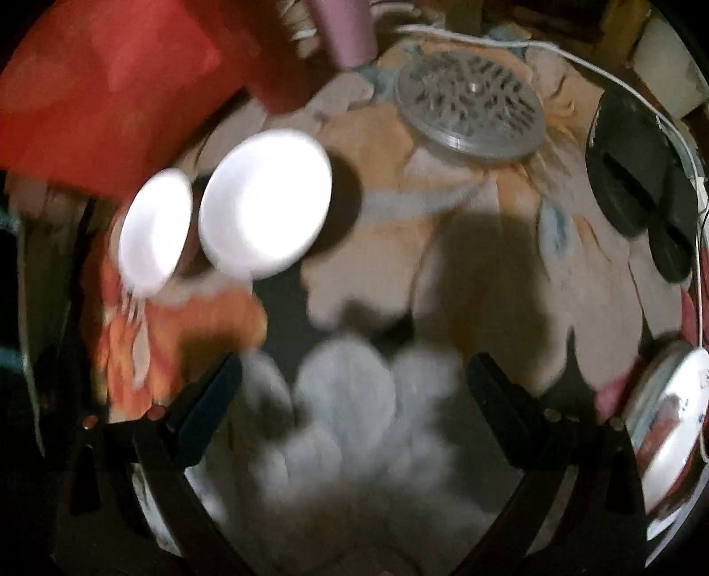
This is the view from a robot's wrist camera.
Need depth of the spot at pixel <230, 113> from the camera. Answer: around 0.262 meters
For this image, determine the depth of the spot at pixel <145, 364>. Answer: around 0.248 meters
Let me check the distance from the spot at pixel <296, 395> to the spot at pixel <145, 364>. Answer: around 0.205 meters
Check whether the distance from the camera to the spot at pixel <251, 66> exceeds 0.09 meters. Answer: yes
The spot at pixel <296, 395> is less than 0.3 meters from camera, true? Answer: yes
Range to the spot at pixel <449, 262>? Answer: around 0.200 meters
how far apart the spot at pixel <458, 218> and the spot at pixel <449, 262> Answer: around 0.038 meters
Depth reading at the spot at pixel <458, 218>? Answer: around 0.202 meters
